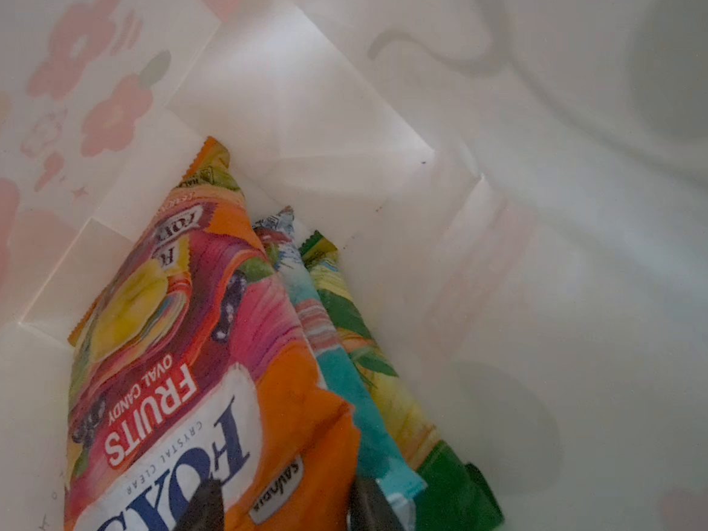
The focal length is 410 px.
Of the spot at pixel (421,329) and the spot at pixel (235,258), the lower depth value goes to the spot at pixel (235,258).
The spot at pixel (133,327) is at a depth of 159 mm.
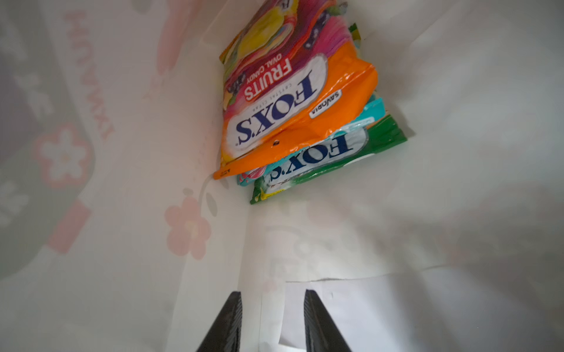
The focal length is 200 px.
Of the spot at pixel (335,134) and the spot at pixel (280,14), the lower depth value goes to the spot at pixel (335,134).
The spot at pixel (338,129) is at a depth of 140 mm.
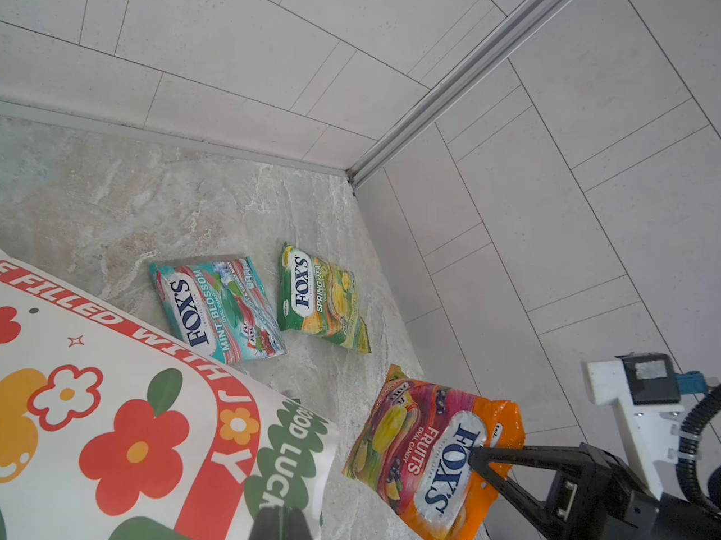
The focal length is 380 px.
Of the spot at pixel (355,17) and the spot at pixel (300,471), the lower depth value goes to the spot at pixel (300,471).
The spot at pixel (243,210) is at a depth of 555 mm.
